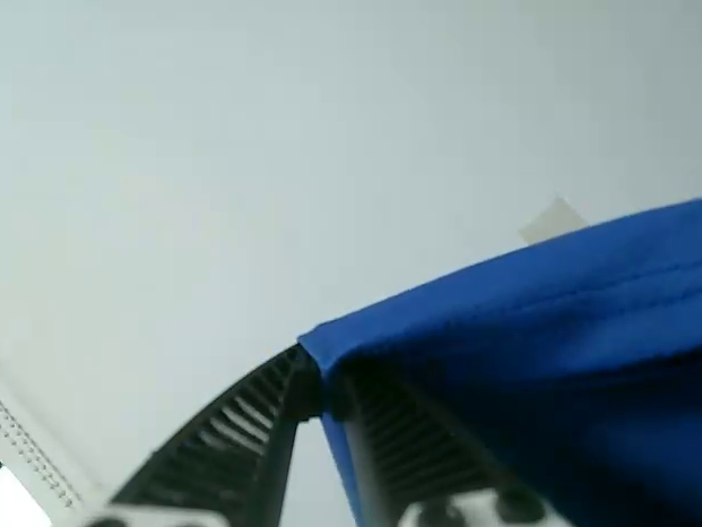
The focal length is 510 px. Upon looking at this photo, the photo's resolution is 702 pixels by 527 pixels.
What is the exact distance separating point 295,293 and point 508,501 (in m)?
0.477

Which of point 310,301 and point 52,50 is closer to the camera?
point 310,301

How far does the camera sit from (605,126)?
52.6cm

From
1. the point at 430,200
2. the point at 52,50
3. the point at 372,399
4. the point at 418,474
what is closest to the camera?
the point at 418,474

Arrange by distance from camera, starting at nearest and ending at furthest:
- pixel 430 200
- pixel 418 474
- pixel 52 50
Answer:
pixel 418 474, pixel 430 200, pixel 52 50

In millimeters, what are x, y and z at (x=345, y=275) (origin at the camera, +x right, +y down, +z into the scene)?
(-6, 13, 541)

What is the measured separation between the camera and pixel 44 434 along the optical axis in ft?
1.842

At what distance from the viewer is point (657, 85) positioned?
52.5cm

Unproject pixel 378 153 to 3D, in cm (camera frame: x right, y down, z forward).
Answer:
(2.9, -11.8, 54.8)

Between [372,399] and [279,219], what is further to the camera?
[279,219]

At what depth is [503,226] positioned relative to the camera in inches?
20.78

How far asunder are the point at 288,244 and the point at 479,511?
48.8 cm

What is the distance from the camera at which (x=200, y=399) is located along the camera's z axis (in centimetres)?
54.7

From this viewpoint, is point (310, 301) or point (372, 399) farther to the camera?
point (310, 301)

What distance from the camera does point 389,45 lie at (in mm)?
556

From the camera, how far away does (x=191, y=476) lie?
0.278ft

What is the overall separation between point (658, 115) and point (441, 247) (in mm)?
256

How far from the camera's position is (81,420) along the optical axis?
55.9cm

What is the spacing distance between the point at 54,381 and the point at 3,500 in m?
0.237

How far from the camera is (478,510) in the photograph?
0.074m

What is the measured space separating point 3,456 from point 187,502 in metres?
0.613

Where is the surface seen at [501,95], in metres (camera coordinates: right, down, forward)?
(0.159, -0.177, 0.540)

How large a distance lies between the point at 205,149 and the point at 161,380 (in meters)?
0.256
